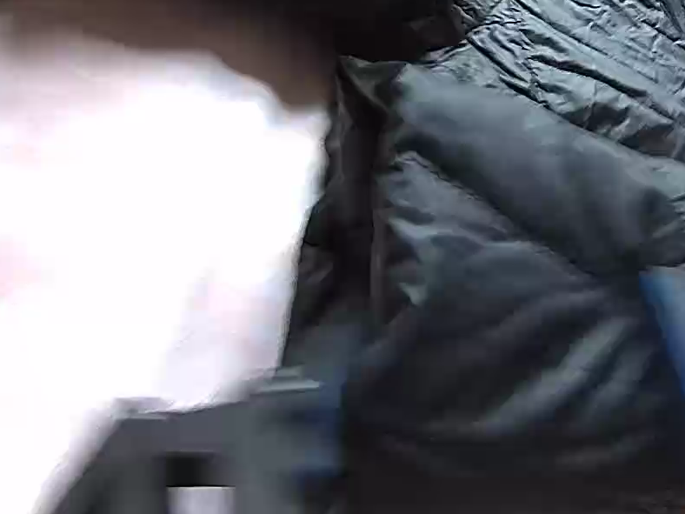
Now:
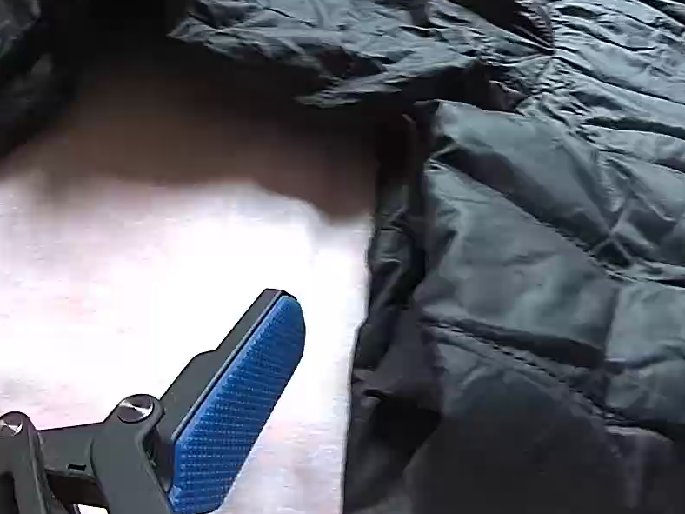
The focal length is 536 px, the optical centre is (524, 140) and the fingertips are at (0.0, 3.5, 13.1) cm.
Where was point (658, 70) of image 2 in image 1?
[599, 27]
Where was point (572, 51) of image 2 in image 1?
out of view
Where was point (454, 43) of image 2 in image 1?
out of view
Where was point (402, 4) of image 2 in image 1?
out of view
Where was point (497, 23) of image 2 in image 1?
out of view
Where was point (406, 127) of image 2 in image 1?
[369, 29]
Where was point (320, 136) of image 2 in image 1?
[286, 25]
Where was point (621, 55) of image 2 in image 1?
[568, 6]
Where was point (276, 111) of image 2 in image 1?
out of view
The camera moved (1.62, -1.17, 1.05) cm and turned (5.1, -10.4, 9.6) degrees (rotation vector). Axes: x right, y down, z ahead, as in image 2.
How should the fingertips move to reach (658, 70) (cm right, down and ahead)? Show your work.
Same point in image 1: (599, 27)
Lens distortion: too large to triangulate
Estimated depth: about 29.9 cm
Right of the camera: about 7.7 cm
Down from the camera: about -4.0 cm
Offset = (right, down, depth) - fingertips = (7.7, -4.0, 29.9) - (0.0, 3.5, 13.1) = (7.7, -7.5, 16.8) cm
Would closing now pinch that exact spot? no
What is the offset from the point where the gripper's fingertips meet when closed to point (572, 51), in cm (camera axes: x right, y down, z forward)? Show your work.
Same point in image 1: out of view, so can't triangulate
Estimated depth: about 28.1 cm
Right of the camera = (x - centre x) * depth / focal length = (572 - 524) * 28.1 / 536 = 2.5 cm
Down from the camera = (y - centre y) * depth / focal length = (51 - 140) * 28.1 / 536 = -4.7 cm
Offset = (right, down, depth) - fingertips = (2.5, -4.7, 28.1) - (0.0, 3.5, 13.1) = (2.5, -8.2, 15.0) cm
Would closing now pinch that exact spot? no
